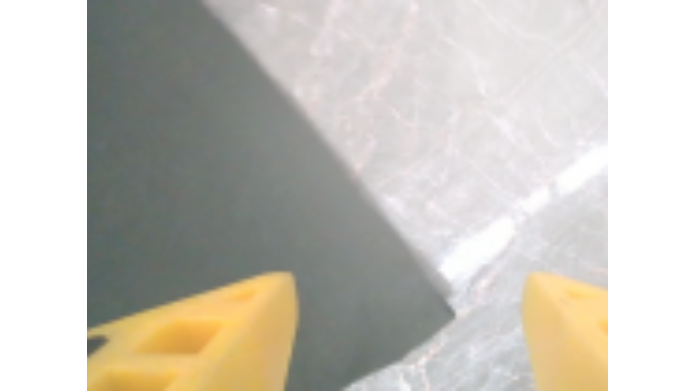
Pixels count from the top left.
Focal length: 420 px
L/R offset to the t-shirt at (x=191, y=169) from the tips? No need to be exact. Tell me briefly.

About 78 millimeters to the left, I think.

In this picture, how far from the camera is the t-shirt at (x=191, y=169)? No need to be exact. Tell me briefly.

Maybe 149 millimeters.

